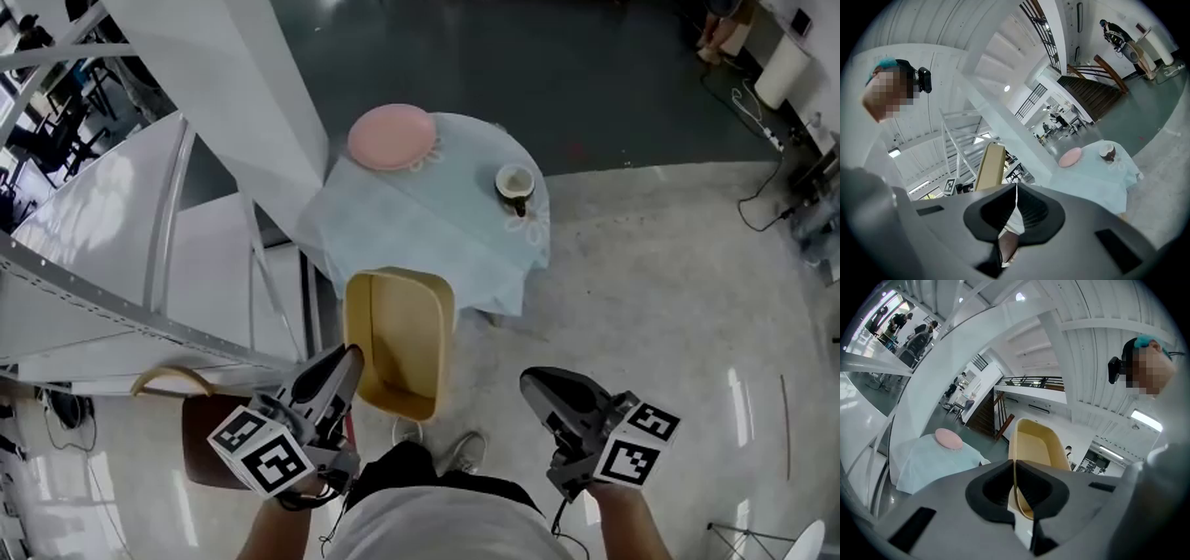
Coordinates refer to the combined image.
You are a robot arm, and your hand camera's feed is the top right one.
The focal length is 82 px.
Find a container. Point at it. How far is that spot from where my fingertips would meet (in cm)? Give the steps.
Where the fingertips would meet: at (1010, 179), depth: about 10.7 cm
Container: at (991, 163), depth: about 18.9 cm
Forward = object depth - fingertip depth = 18.9 - 10.7 = 8.2 cm
Right of the fingertips: about -5.2 cm
Down from the fingertips: about 0.2 cm
Distance = sqrt(forward^2 + right^2 + down^2) = sqrt(8.2^2 + (-5.2)^2 + 0.2^2) = 9.7 cm
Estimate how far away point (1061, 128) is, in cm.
489.1
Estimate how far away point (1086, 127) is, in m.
2.066
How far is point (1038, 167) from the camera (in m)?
0.806
